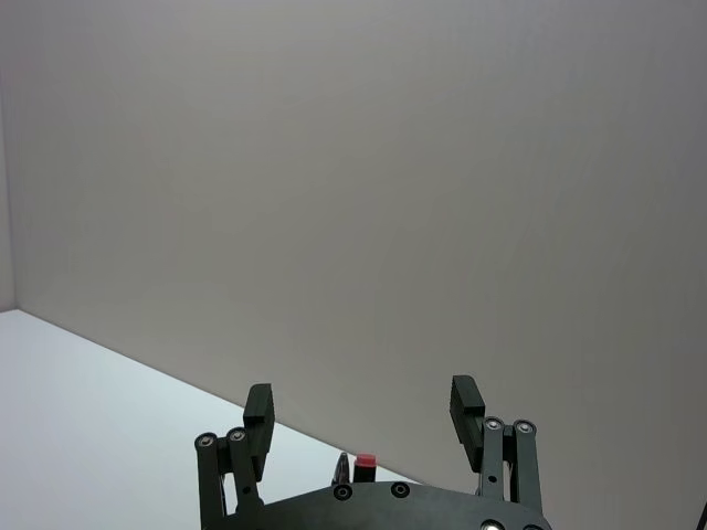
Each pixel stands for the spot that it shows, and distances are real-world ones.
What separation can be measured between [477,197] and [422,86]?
0.11 m

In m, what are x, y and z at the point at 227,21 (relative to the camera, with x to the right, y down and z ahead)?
(-0.128, -0.255, 0.449)

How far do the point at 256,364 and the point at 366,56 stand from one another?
0.37 meters

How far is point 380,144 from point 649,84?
215mm

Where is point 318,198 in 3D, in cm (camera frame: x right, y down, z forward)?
(-3.3, -7.0, 45.4)

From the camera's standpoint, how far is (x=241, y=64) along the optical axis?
1.489ft

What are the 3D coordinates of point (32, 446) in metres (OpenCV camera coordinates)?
(-0.324, 0.185, 0.439)

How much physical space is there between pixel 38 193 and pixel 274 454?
517mm

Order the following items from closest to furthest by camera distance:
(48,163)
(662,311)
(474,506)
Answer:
(474,506), (662,311), (48,163)

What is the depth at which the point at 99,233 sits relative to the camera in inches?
23.35

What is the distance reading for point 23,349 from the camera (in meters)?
0.58

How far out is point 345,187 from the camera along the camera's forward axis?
0.44 metres

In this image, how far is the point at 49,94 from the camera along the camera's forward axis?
1.904 ft

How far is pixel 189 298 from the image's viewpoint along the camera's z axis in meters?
0.55

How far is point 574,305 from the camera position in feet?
1.20

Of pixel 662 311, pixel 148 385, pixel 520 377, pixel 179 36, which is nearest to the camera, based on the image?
pixel 662 311

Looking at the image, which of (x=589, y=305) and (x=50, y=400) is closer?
(x=589, y=305)

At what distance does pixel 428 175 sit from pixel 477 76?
0.09 metres

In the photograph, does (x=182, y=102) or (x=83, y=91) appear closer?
(x=182, y=102)

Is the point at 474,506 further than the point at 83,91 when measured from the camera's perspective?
No

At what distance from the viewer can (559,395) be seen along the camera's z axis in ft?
1.26

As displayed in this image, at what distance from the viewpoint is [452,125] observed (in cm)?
38.3

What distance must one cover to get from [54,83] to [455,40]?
52.6cm
